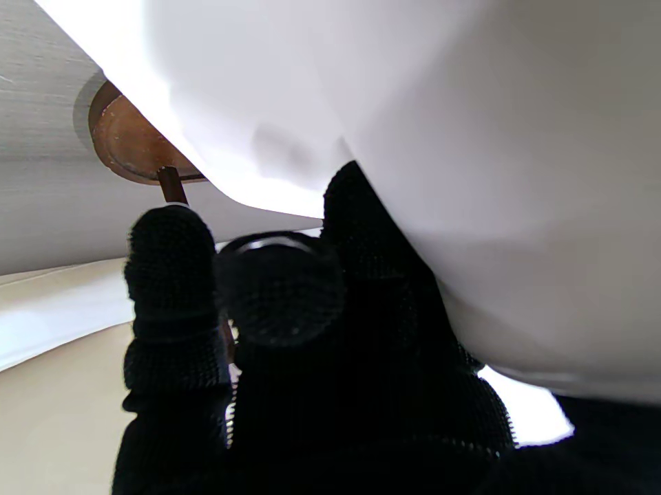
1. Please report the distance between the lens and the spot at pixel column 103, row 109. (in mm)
223mm, roughly.
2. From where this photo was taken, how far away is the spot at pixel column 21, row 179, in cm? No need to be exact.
The camera is 27cm from the spot at pixel column 21, row 179.
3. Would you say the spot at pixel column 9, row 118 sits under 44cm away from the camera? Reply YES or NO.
YES
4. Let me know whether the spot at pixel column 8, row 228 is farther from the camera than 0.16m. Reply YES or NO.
YES
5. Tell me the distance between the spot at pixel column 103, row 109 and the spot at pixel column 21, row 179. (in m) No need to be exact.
0.10m or so.
